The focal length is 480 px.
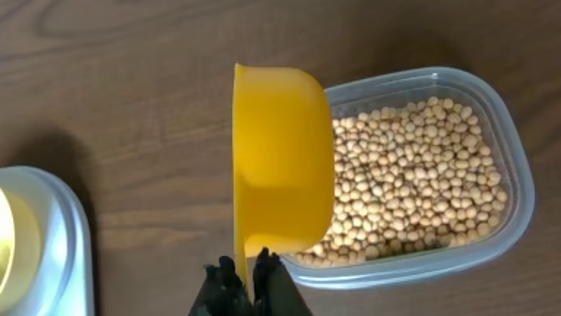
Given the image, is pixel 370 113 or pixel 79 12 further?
pixel 79 12

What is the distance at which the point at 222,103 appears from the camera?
0.398m

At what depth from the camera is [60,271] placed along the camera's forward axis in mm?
353

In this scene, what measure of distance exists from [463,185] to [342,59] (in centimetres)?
14.8

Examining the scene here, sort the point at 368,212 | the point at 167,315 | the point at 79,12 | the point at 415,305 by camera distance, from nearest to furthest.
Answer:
the point at 368,212, the point at 415,305, the point at 167,315, the point at 79,12

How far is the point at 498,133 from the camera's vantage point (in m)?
0.284

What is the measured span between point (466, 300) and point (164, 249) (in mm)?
221

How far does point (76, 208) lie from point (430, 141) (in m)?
0.275

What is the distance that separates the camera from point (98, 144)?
1.353ft

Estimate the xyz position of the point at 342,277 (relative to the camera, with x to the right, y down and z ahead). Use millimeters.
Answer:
(34, 67, 278)

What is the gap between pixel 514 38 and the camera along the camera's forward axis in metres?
0.367

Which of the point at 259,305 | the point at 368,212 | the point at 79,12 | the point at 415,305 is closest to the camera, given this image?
the point at 259,305

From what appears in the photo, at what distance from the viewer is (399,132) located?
31.1 cm

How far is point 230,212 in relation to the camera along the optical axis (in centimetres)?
37.4

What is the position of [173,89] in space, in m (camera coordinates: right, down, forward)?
(-0.096, -0.060, 0.412)

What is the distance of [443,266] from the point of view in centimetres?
26.9

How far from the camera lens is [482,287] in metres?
0.329

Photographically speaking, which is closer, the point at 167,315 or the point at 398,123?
the point at 398,123

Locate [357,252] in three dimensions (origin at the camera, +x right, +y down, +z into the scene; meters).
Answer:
(0.044, 0.055, 0.289)

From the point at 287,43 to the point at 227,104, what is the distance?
0.240 ft

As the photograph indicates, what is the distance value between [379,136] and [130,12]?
277 mm

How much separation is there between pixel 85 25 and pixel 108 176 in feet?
0.528
